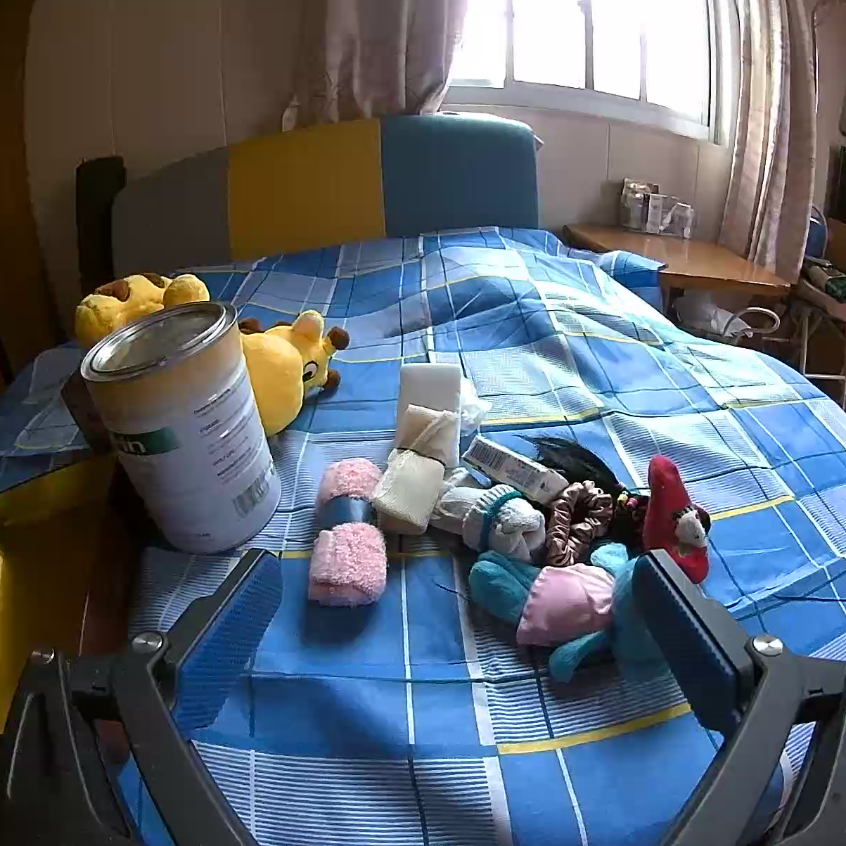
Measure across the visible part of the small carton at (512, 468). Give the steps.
Physical size ~ 8.0 cm
Edge pixels: (470, 445), (559, 495)
Apparent size = sqrt((559 - 470)**2 + (495 - 445)**2) = 102 px
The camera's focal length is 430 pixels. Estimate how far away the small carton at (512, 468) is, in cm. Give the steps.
Distance = focal length * physical size / apparent size = 430 * 8.0 / 102 = 33.7 cm
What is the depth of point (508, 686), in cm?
22.3
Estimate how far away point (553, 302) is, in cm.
60.0
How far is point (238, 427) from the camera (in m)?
0.280
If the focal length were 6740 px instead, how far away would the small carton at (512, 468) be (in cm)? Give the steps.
Distance = focal length * physical size / apparent size = 6740 * 8.0 / 102 = 528.6 cm
